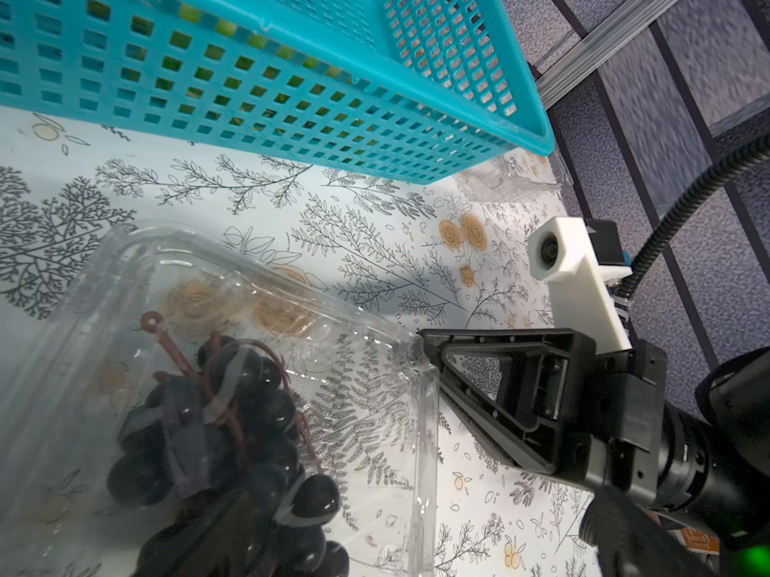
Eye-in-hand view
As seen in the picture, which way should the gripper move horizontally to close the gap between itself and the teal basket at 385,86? left
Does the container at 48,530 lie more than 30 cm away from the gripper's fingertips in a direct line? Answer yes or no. no
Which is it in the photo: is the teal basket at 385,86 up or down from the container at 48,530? up
